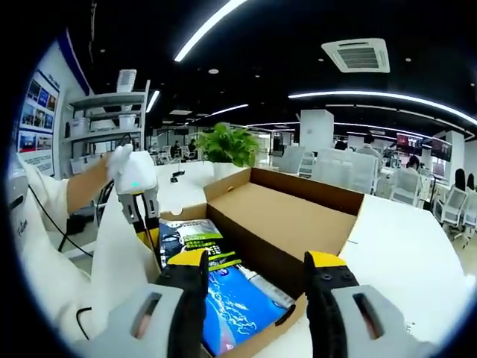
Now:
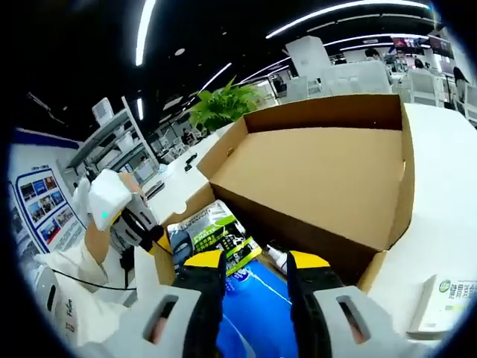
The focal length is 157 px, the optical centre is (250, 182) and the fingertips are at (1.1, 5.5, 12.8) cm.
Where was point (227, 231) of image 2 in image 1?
[214, 242]
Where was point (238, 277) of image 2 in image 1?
[220, 274]
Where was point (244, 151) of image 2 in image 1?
[242, 193]
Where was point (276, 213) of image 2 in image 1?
[259, 240]
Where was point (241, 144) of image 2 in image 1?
[241, 187]
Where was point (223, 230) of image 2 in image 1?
[211, 240]
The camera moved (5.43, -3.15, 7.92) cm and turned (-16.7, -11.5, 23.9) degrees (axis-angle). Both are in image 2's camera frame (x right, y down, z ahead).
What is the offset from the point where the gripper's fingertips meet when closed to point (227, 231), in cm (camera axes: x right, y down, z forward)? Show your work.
In image 1: (214, 242)
Lens distortion: small
Corrected for the turn = (214, 242) rotated by (16.7, 11.5, -23.9) degrees = (263, 196)
Shift in x = 263 - 227 = 36 px
Pixels from centre = 263 - 250 = 13 px
Depth = (focal length * move right - pixels from centre * move ahead) / shift = (157 * 5.43 - 13 * 7.92) / 36 = (852.51 - 102.96) / 36 = 749.55 / 36 = 20.8 cm
Right of the camera: about -3.3 cm
Down from the camera: about 6.9 cm
From the fingertips = (right, down, depth) - fingertips = (-3.3, 6.9, 20.8) - (1.1, 5.5, 12.8) = (-4.4, 1.4, 8.0) cm
Is that point where the fingertips would close? no
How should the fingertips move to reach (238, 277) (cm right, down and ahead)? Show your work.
In image 1: (220, 274)
Lens distortion: large, but it mostly cancels out here
Corrected for the turn = (220, 274) rotated by (16.7, 11.5, -23.9) degrees = (279, 219)
Shift in y = 219 - 277 = -58 px
Pixels from centre = 219 - 182 = 37 px
Depth = (focal length * move down - pixels from centre * move ahead) / shift = (157 * (-3.15) - 37 * 7.92) / (-58) = (-494.55 - 293.04) / (-58) = -787.59 / (-58) = 13.6 cm
Right of the camera: about -1.2 cm
Down from the camera: about 9.6 cm
From the fingertips = (right, down, depth) - fingertips = (-1.2, 9.6, 13.6) - (1.1, 5.5, 12.8) = (-2.3, 4.1, 0.8) cm
Is that point where the fingertips would close? no
